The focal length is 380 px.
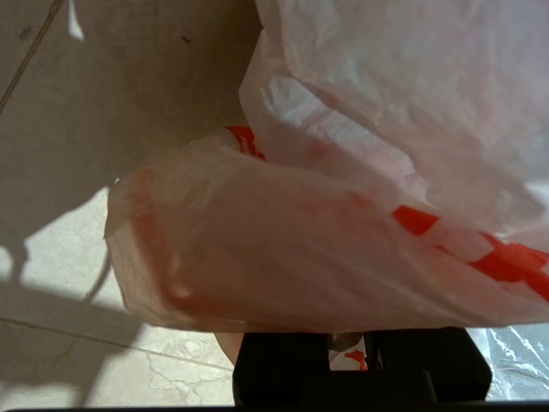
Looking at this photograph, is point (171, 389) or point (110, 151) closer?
point (110, 151)

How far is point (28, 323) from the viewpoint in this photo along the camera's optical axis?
0.299m

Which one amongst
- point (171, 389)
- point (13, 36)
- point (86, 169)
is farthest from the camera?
point (171, 389)

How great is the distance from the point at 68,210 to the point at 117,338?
11.8 centimetres

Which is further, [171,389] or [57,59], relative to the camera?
[171,389]

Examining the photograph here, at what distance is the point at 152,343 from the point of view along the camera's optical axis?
13.53 inches

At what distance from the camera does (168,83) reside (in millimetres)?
294

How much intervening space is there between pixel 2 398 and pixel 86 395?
0.059 meters

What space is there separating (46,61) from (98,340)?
218 mm

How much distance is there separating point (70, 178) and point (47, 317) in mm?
112

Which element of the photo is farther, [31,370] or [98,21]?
[31,370]

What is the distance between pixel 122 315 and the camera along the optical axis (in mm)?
326

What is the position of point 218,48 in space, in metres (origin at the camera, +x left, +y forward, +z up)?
(0.043, 0.302, 0.124)

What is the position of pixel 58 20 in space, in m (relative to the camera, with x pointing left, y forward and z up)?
(0.140, 0.256, 0.121)

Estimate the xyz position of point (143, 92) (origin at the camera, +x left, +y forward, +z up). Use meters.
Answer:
(0.097, 0.289, 0.084)

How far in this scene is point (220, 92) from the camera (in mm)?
312

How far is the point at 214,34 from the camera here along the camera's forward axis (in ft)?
0.977

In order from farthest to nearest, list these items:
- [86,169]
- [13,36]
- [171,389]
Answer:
[171,389] → [86,169] → [13,36]

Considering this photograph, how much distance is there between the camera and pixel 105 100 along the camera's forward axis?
0.920 ft

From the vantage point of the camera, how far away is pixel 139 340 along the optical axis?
1.108 ft

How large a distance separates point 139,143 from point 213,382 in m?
0.244

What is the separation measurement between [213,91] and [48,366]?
10.15 inches

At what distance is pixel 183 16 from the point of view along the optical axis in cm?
28.5
